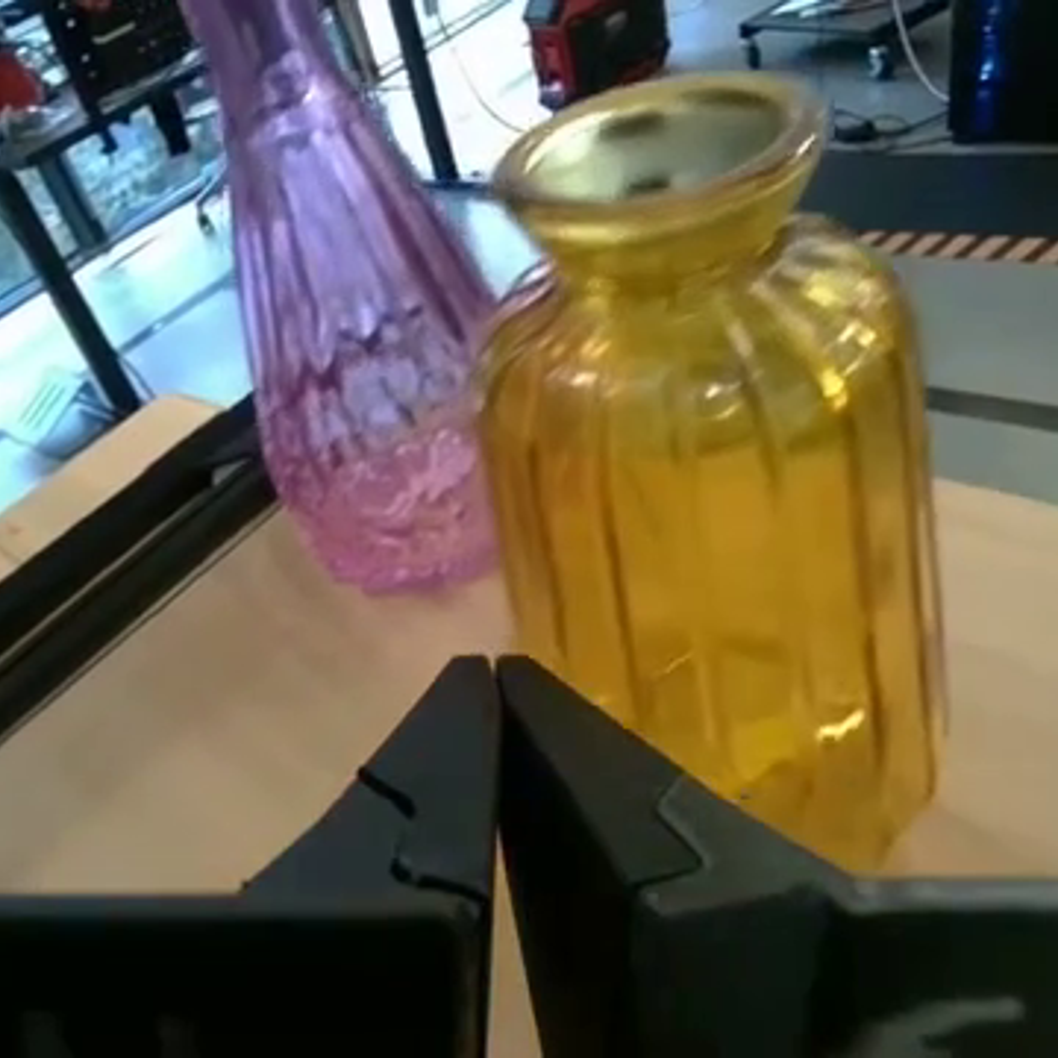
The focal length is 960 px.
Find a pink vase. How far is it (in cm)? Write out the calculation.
Pixel: (342, 324)
Endpoints: (242, 307), (474, 264)
Size in the image = sqrt((474 - 242)^2 + (307 - 264)^2) = 236 px
True size: about 4.9 cm
Depth = focal length * true size / size in the image = 960 * 4.9 / 236 = 19.9 cm
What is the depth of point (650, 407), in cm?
11.1
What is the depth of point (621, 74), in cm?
333.2
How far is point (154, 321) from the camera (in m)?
2.995
